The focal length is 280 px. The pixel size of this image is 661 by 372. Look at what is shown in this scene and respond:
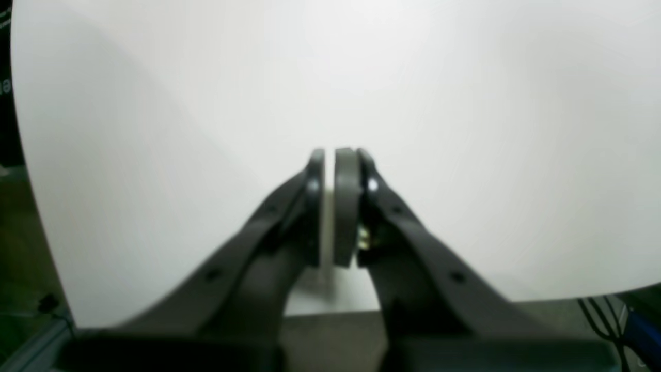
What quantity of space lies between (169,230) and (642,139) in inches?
10.54

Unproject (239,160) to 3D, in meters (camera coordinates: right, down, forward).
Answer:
(-0.052, -0.015, 0.151)

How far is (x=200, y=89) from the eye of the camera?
5.62 inches

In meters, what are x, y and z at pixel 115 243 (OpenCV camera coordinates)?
(-0.130, 0.032, 0.163)

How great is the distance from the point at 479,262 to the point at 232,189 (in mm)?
149

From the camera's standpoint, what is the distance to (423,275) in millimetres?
65

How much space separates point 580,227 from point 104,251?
0.918ft

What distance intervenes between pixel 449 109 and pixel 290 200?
4.08 inches

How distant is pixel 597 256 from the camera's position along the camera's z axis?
0.540 ft

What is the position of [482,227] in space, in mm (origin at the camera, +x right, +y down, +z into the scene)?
(84, 22, 161)

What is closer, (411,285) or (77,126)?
(411,285)

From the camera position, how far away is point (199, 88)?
14.3 centimetres

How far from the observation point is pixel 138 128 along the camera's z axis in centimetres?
14.7

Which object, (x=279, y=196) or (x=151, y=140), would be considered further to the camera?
(x=151, y=140)

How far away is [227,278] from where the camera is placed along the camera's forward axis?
0.06m

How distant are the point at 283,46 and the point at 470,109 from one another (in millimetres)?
101

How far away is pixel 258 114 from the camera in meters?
0.15

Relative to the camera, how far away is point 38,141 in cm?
14.9

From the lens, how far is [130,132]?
0.15 metres

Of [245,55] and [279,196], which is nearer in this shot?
[279,196]

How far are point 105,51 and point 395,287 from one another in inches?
6.80
